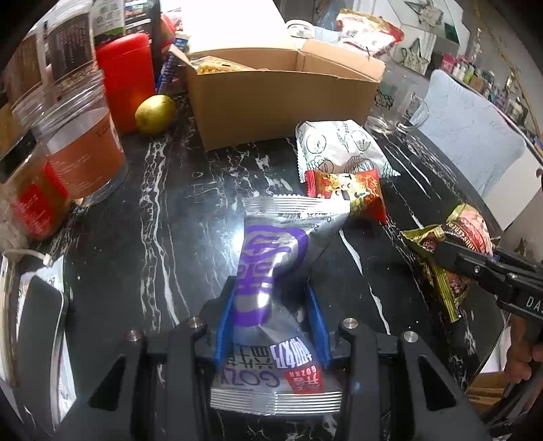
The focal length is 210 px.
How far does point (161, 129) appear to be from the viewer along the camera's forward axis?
0.728 ft

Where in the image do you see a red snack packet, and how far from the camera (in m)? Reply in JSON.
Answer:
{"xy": [349, 193], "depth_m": 0.149}

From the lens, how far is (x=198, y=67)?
0.651ft

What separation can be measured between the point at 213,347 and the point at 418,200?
0.807ft

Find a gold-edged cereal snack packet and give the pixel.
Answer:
[455, 237]

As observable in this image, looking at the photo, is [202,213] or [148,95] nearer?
[202,213]

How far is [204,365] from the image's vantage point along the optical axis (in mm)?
61

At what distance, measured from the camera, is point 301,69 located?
0.34 meters

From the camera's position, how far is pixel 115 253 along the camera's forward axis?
131 mm

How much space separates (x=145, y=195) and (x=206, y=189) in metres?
0.06

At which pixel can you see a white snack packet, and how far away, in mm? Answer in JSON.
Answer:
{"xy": [339, 149], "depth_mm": 175}

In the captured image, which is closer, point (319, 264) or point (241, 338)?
point (241, 338)

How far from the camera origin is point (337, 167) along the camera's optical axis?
0.18 m

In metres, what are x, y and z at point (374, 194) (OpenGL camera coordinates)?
(0.081, 0.027, -0.147)

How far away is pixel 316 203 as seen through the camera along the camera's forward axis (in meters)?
0.11

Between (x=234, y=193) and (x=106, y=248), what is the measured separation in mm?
122

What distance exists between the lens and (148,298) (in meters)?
0.12

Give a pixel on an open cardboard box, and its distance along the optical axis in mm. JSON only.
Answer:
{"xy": [281, 101], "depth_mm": 187}

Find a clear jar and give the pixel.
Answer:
[81,145]

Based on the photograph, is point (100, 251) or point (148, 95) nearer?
point (100, 251)

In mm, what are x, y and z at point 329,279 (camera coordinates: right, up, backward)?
(40, -35, -136)

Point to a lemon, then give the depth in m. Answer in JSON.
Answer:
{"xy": [154, 113], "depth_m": 0.198}

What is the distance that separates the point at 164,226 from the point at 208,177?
2.51 inches
